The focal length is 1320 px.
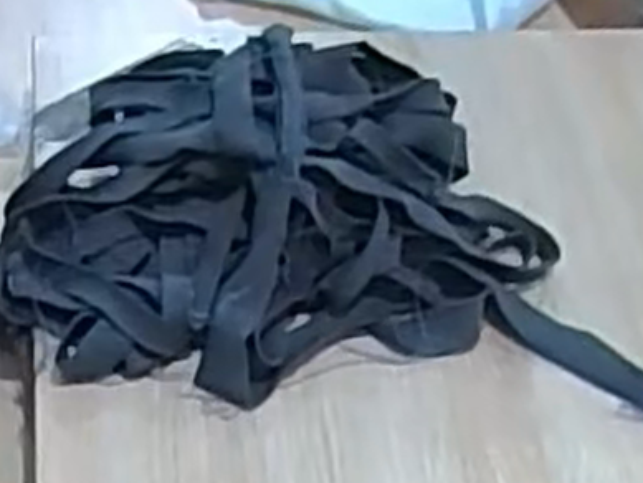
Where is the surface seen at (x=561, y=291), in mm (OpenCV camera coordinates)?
(99, 21, 561)

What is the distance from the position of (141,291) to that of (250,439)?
0.073 m

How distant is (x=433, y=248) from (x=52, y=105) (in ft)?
0.626

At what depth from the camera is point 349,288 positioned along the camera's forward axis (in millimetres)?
528

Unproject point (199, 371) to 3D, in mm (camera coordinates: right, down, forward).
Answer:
(-47, 50, 503)

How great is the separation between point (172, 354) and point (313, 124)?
10.8cm

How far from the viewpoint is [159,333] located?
49.8cm

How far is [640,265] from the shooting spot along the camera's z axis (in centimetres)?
56.6

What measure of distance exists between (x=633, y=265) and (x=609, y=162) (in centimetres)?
11.6

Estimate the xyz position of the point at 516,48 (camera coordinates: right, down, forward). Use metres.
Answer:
(0.098, -0.097, 0.684)

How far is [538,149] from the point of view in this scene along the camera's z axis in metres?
0.675

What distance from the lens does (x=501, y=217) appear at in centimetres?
56.3

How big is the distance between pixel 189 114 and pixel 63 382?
0.123 metres

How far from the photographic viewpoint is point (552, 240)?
0.569m

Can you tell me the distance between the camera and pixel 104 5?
2.451 ft

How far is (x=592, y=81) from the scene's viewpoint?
26.72 inches

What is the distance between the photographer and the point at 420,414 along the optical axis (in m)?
0.515
